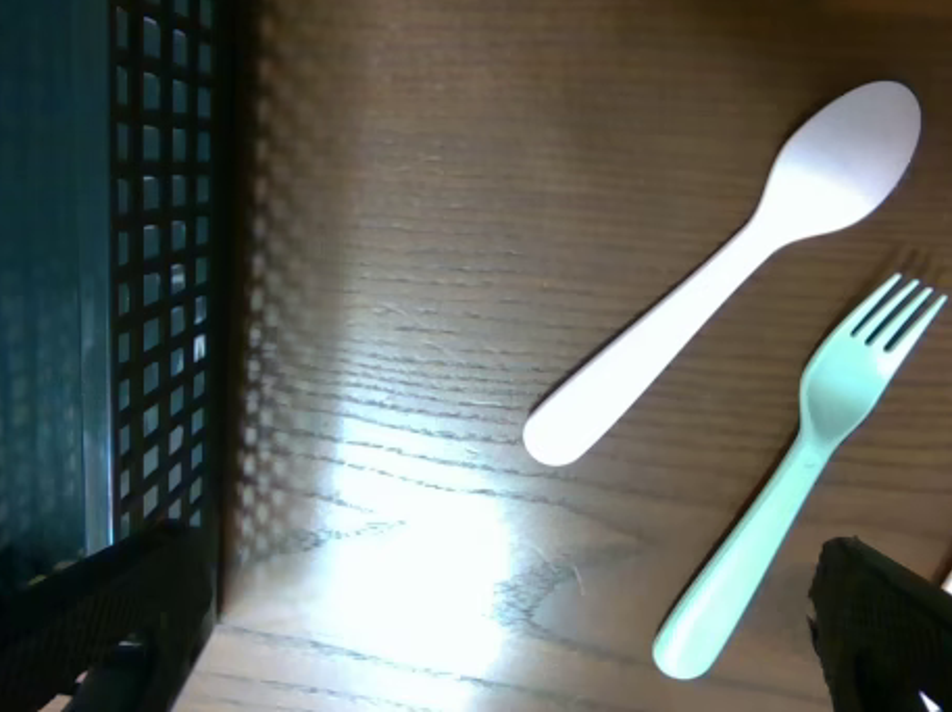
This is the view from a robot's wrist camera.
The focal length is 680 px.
**In camera terms, does the TCP go up or down to point at the white spoon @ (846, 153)? Answer in JSON.**
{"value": "up"}

**Looking at this frame, should the TCP go left to align with the green fork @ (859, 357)? Answer in JSON.**
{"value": false}

**How much approach distance remains between the fingertips and the white spoon, in centimetres? No need to be exact. Answer in JSON.**
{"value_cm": 14}

